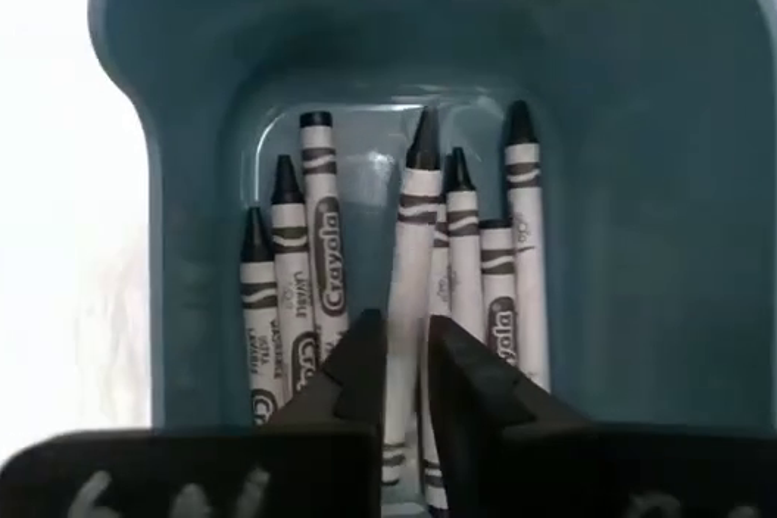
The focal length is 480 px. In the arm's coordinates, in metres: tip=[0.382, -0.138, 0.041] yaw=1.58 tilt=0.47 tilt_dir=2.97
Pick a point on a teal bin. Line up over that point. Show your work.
Teal bin: at (643, 68)
Where the gripper would land: (399, 332)
Gap right in the image: about 0.043 m
Gap up in the image: about 0.054 m
Image right, in the arm's axes = (cos(yaw), sin(yaw)) = (cos(1.58), sin(1.58)) = (-0.009, 1.000)
Image up, in the arm's axes = (-sin(yaw), cos(yaw)) = (-1.000, -0.009)
Move = gap right * image right + gap up * image up = 0.043 * (-0.009, 1.000) + 0.054 * (-1.000, -0.009) = (-0.054, 0.043) m
Target = tip + move = (0.382, -0.138) + (-0.054, 0.043) = (0.328, -0.095) m
Length of the move = sqrt((-0.054)^2 + 0.043^2) = 0.069 m
Lined up before the move (within 0.02 m)? 0.069 >= 0.02, so no
